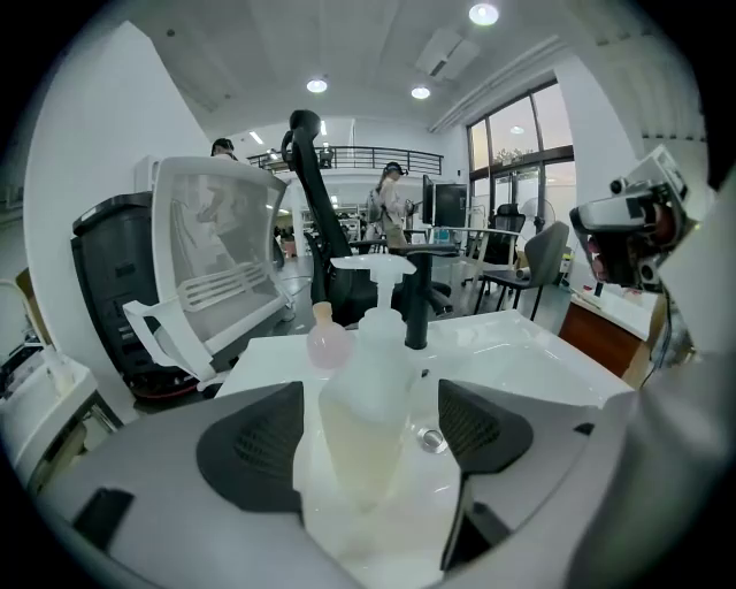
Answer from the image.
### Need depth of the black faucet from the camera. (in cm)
~30.0 centimeters.

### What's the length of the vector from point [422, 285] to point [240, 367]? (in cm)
~37.2 centimeters.

